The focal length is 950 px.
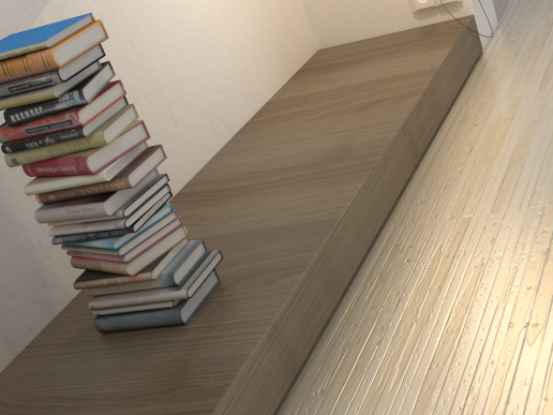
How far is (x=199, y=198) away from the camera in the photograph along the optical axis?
9.77 ft

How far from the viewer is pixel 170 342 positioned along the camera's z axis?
7.12 ft

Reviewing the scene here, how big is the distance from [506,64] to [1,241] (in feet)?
6.92

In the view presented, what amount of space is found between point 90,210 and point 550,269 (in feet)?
3.47

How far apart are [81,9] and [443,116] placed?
4.15 ft

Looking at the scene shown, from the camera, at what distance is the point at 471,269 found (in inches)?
91.5

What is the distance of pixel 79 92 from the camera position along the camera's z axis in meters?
2.07

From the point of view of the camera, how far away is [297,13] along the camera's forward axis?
4.07 meters

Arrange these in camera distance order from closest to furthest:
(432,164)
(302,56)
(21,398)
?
(21,398), (432,164), (302,56)

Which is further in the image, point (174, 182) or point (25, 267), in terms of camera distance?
point (174, 182)

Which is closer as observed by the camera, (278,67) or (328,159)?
(328,159)

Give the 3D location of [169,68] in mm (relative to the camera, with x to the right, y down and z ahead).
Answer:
(-340, -448, 3173)

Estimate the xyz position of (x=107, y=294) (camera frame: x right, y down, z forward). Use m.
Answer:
(-0.40, 0.21, 2.33)

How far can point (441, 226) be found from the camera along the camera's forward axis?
2599 millimetres

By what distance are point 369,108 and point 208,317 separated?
1.25m

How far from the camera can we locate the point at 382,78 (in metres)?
3.48

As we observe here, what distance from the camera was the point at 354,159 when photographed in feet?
9.28

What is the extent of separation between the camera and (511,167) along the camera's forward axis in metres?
2.79

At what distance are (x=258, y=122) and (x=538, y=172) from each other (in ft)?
3.82

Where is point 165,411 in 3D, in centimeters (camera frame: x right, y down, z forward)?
(-22, 41, 191)

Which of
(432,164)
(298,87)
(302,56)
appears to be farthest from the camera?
(302,56)

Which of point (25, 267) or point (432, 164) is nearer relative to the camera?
point (25, 267)

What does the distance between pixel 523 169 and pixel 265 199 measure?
0.76 meters
